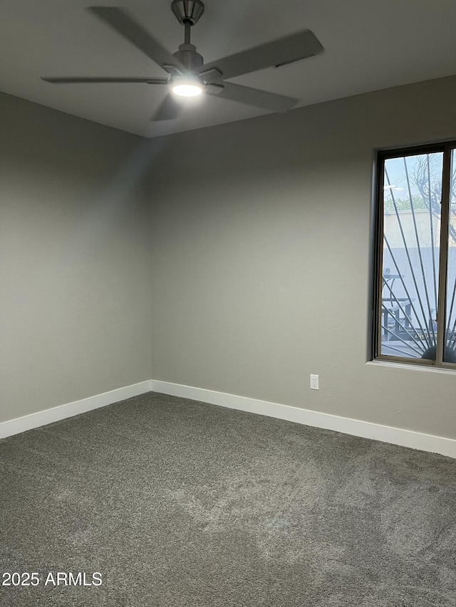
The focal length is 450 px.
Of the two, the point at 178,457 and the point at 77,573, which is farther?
the point at 178,457

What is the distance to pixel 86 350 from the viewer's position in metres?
3.85

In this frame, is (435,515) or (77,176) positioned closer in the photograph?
(435,515)

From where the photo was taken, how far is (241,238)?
382 centimetres

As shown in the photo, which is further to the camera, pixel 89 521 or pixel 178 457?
pixel 178 457

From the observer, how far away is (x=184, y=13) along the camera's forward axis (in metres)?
2.09

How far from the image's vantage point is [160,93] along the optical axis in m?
3.14

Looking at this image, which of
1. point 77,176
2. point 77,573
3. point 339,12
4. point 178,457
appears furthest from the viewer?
point 77,176

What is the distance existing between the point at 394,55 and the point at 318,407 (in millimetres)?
2404

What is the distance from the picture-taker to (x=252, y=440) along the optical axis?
3.21 metres

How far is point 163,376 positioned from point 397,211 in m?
2.57

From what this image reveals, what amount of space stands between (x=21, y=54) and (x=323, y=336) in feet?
8.76

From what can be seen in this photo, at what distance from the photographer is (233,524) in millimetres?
2176

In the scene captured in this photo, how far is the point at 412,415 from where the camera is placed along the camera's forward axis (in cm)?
309

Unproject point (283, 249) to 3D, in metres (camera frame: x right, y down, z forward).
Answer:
(0.44, -0.43, 3.60)

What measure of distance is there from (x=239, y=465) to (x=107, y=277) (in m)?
2.05

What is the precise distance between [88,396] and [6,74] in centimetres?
247

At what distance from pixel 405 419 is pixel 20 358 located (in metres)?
2.78

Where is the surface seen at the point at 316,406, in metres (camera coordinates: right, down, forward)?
(0.68, 0.80, 3.51)

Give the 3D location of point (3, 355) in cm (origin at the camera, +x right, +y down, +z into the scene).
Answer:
(-160, 37, 323)

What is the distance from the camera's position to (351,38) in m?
2.39

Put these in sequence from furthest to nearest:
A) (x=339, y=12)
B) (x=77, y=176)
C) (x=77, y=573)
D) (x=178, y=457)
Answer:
(x=77, y=176), (x=178, y=457), (x=339, y=12), (x=77, y=573)

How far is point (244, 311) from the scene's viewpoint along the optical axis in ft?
12.6
